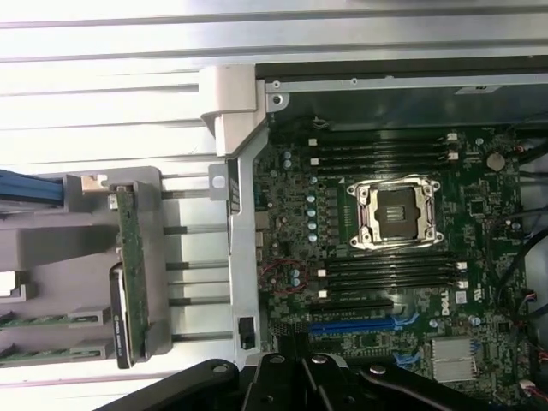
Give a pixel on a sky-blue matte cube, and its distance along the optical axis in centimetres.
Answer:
No sky-blue matte cube in view, so I can't say.
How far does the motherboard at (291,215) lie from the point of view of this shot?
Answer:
About 36.2 cm.
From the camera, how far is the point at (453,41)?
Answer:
About 38.7 cm.
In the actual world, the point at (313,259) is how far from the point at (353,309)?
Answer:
About 6.8 cm.
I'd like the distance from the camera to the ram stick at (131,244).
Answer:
About 31.4 cm.
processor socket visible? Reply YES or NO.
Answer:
YES.
